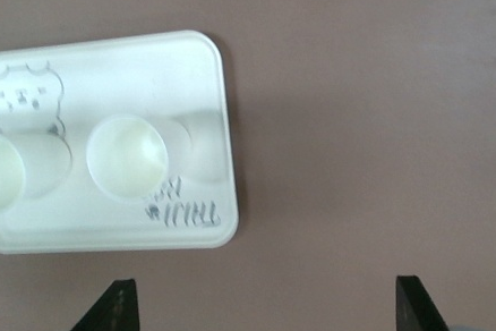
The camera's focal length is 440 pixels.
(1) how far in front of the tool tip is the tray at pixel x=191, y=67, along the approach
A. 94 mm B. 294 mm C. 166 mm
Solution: B
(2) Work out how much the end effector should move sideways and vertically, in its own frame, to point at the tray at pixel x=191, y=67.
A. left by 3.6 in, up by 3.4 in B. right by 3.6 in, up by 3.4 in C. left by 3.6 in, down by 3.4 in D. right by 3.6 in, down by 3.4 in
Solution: A
